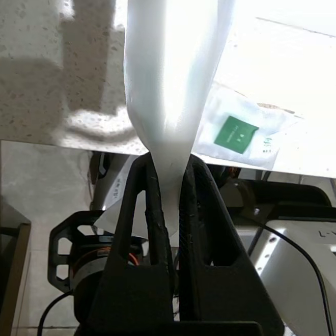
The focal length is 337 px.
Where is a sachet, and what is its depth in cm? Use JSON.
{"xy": [247, 132], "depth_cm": 27.5}
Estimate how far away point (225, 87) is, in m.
0.27
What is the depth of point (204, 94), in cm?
11.0
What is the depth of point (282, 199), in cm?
53.7
